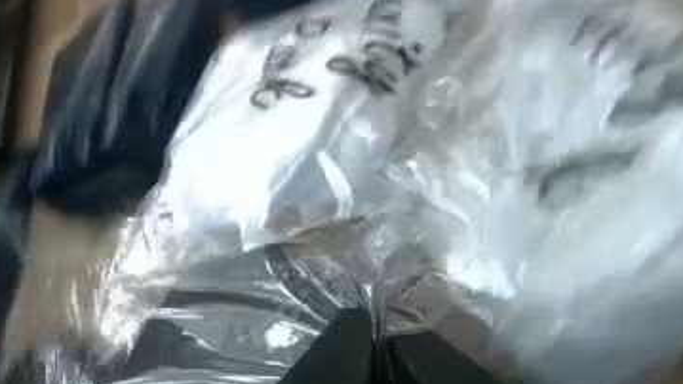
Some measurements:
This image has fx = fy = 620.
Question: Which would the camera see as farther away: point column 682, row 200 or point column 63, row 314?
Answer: Point column 63, row 314, by depth.

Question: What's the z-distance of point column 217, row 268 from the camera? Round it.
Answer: 6in, roughly.

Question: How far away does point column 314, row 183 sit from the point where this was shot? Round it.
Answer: 6in from the camera.

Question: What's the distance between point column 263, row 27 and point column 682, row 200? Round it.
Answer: Around 5in, point to point.

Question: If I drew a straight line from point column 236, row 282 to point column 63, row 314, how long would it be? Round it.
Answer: I get 4in.

